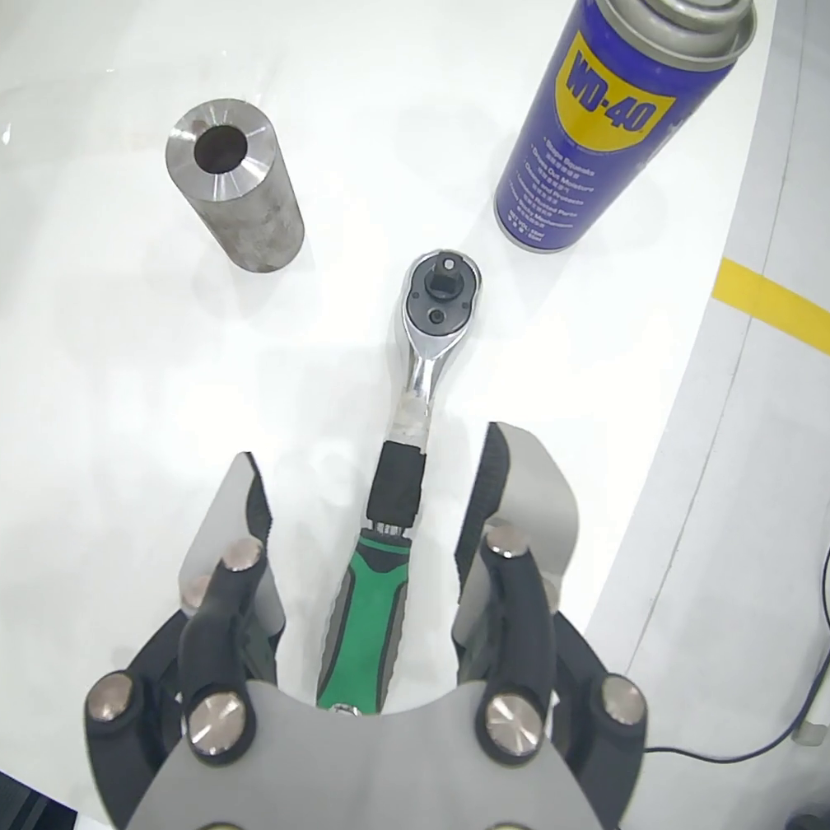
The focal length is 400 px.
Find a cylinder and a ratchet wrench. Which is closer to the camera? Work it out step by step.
Cylinder: pixel (239, 194), depth ≈ 12.8 cm
Ratchet wrench: pixel (429, 328), depth ≈ 15.8 cm
Depths: 12.8 < 15.8
Closer to the camera: cylinder
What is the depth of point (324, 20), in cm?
18.0
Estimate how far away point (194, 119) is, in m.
0.127
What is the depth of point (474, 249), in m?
0.179
